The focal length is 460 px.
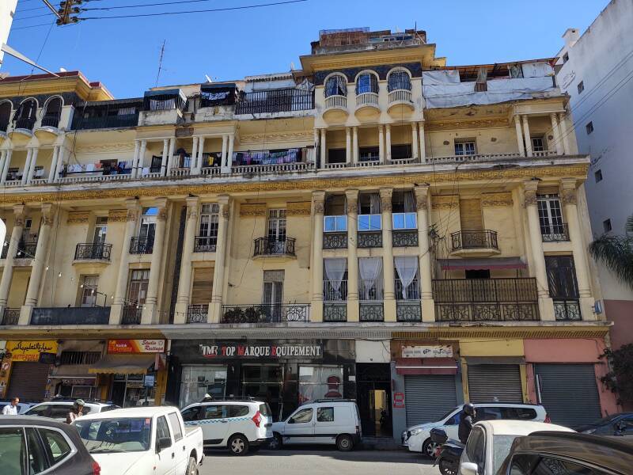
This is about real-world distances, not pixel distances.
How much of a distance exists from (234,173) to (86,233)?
8.85 m

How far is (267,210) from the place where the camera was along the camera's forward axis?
2358cm

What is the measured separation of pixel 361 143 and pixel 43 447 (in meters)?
21.2

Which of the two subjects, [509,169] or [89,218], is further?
[89,218]

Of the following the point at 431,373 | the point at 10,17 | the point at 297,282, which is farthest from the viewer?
the point at 297,282

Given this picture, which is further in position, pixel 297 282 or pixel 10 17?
pixel 297 282

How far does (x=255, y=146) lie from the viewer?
80.9ft

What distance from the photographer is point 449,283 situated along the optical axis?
20.1m

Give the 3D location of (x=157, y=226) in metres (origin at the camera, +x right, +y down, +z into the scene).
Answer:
(-7.79, -0.56, 22.67)

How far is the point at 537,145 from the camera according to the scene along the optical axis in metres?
22.7

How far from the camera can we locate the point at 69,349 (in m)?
21.9

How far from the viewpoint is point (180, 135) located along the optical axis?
2419 centimetres

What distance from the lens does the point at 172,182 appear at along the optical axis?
75.2 feet

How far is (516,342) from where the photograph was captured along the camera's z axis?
742 inches

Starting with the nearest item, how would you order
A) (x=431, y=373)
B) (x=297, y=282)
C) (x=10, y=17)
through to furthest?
1. (x=10, y=17)
2. (x=431, y=373)
3. (x=297, y=282)

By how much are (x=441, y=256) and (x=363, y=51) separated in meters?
11.0

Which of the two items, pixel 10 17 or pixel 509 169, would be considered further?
pixel 509 169

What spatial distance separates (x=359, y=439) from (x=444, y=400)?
537 centimetres

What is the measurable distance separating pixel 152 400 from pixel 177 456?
46.7 ft

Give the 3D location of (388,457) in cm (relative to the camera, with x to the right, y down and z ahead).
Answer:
(212, 650, 1366)

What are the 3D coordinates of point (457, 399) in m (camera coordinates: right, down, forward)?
(5.70, 6.53, 18.61)

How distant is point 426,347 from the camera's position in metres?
19.2

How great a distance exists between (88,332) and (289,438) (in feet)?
38.9
